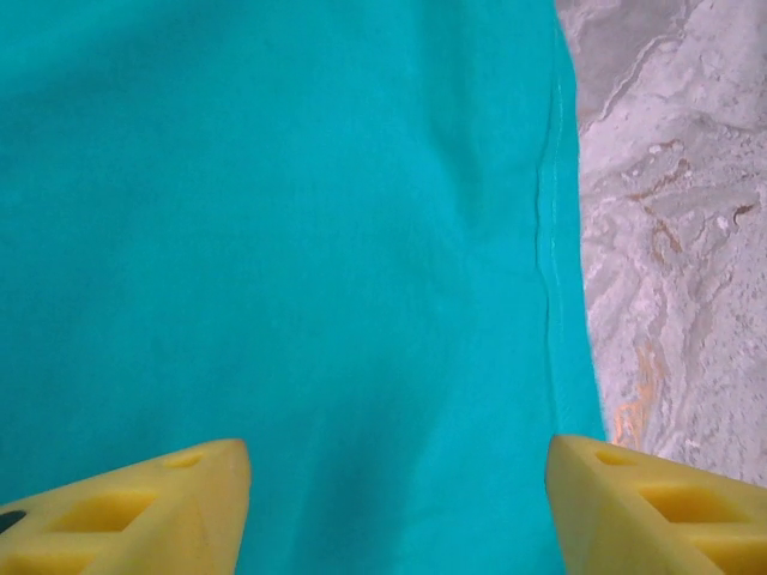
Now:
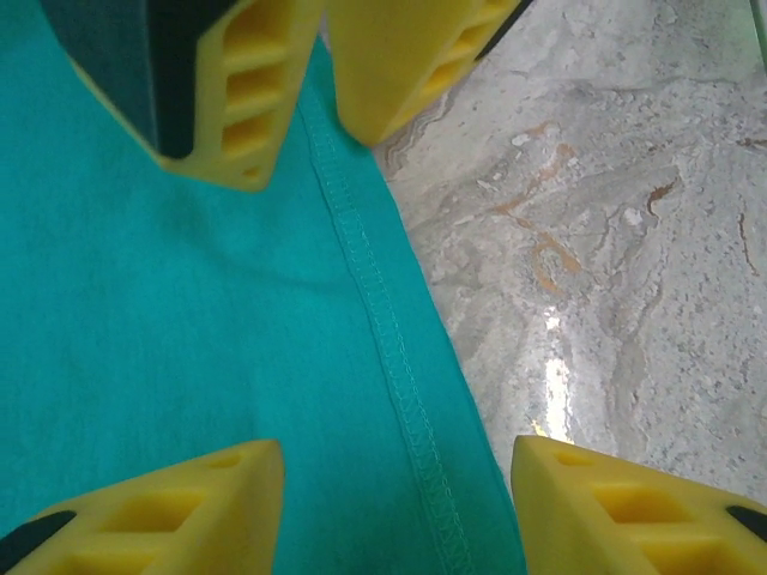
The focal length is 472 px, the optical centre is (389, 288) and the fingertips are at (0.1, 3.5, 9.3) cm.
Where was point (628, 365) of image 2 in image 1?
[701, 322]
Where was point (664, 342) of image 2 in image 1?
[727, 312]
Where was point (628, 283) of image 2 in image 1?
[711, 268]
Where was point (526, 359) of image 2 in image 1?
[637, 303]
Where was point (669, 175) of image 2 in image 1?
[752, 198]
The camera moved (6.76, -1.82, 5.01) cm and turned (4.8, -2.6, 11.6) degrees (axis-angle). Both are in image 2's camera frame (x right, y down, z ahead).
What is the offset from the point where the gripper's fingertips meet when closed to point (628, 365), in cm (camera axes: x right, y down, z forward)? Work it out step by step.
In image 1: (701, 322)
Lens distortion: small
Without the rotation = (701, 322) rotated by (-4.8, 2.6, -11.6) degrees = (739, 295)
Disparity in x = 739 - 628 = 111 px
Pixels from centre = 739 - 389 = 350 px
Depth = (focal length * move right - pixels from centre * move ahead) / disparity = (472 * 6.76 - 350 * 5.01) / 111 = (3190.72 - 1753.5) / 111 = 1437.22 / 111 = 12.9 cm
Right of the camera = (x - centre x) * depth / focal length = (628 - 389) * 12.9 / 472 = 6.5 cm
Down from the camera = (y - centre y) * depth / focal length = (365 - 288) * 12.9 / 472 = 2.1 cm
From the fingertips = (right, down, depth) - fingertips = (6.5, 2.1, 12.9) - (0.1, 3.5, 9.3) = (6.4, -1.4, 3.6) cm
Between the fingers? no
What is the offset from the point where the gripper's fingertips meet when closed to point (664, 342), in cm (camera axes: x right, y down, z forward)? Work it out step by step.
In image 1: (727, 312)
Lens distortion: small
Without the rotation = (727, 312) rotated by (-4.8, 2.6, -11.6) degrees = (763, 280)
Disparity in x = 763 - 664 = 99 px
Pixels from centre = 763 - 389 = 374 px
Depth = (focal length * move right - pixels from centre * move ahead) / disparity = (472 * 6.76 - 374 * 5.01) / 99 = (3190.72 - 1873.74) / 99 = 1316.98 / 99 = 13.3 cm
Right of the camera = (x - centre x) * depth / focal length = (664 - 389) * 13.3 / 472 = 7.7 cm
Down from the camera = (y - centre y) * depth / focal length = (342 - 288) * 13.3 / 472 = 1.5 cm
From the fingertips = (right, down, depth) - fingertips = (7.7, 1.5, 13.3) - (0.1, 3.5, 9.3) = (7.6, -2.0, 4.0) cm
Between the fingers? no
